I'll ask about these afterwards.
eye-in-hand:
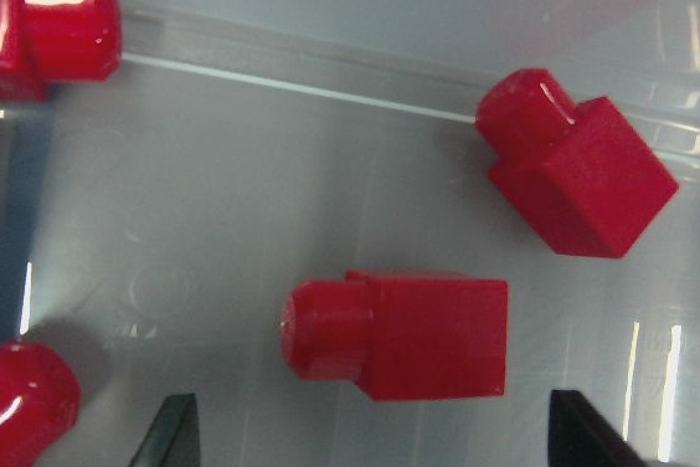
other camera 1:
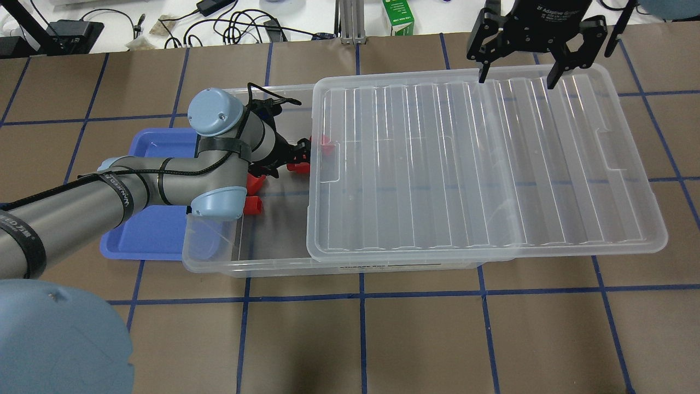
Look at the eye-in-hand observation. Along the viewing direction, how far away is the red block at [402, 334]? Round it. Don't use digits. Six inches
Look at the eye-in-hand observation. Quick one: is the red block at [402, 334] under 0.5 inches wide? No
